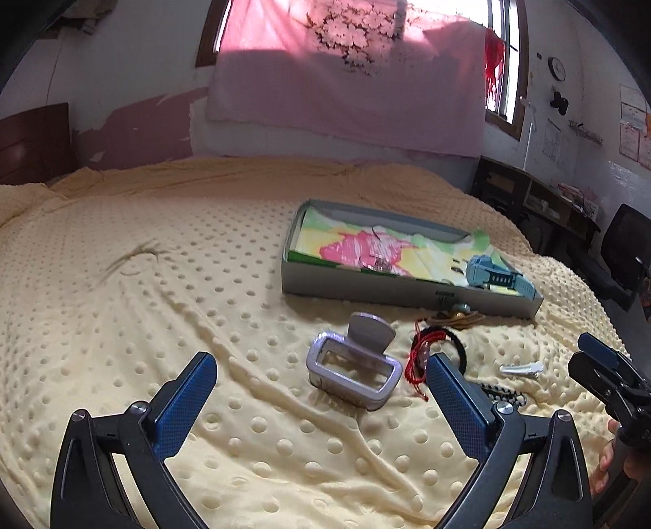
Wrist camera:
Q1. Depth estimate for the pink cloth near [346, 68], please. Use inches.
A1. 31.0 inches

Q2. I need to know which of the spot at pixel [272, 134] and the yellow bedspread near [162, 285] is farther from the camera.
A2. the spot at pixel [272, 134]

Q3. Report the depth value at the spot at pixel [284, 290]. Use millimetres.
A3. 241 millimetres

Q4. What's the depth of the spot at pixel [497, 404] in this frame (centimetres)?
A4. 6.2 centimetres

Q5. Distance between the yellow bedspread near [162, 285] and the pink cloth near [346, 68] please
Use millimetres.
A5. 1127 millimetres

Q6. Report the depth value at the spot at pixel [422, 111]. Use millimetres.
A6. 896 millimetres

